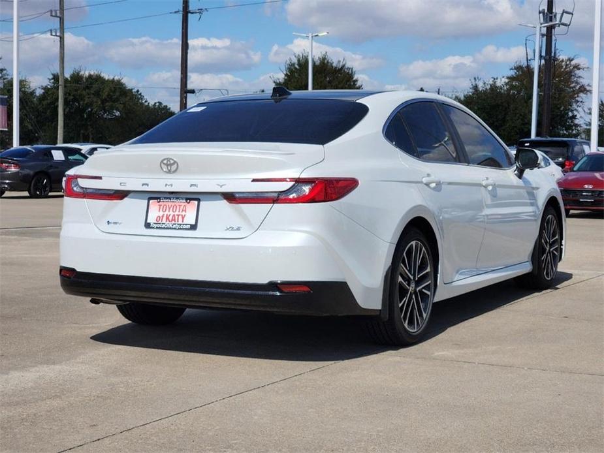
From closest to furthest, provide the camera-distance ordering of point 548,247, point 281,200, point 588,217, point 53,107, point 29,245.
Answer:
point 281,200 < point 548,247 < point 29,245 < point 588,217 < point 53,107

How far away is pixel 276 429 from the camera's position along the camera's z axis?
411 centimetres

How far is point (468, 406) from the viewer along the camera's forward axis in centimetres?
454

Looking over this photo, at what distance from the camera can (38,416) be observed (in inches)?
170

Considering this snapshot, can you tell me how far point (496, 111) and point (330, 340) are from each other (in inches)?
2303

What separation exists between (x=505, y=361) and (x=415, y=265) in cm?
86

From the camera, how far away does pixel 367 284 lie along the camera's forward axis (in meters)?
5.38

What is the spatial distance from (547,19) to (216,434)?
43846 mm

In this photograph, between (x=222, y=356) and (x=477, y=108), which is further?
(x=477, y=108)

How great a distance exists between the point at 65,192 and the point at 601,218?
16.5m

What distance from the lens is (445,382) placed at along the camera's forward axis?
16.4ft

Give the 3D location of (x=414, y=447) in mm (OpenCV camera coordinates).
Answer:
(469, 918, 3879)

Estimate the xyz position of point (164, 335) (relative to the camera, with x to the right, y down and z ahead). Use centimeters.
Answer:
(-93, 74, 630)

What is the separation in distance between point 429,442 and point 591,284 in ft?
17.7

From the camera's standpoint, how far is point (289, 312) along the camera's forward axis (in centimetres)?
516

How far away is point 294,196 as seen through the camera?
505cm

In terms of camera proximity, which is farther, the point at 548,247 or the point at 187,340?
the point at 548,247

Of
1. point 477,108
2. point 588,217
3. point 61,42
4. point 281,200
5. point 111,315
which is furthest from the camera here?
point 477,108

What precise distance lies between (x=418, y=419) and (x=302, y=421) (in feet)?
1.76

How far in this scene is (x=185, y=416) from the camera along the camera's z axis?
431 cm

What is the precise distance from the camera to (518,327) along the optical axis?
6.67 metres

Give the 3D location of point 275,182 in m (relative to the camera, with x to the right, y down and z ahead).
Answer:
(-0.14, -0.24, 5.06)

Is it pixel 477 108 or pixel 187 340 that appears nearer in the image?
pixel 187 340
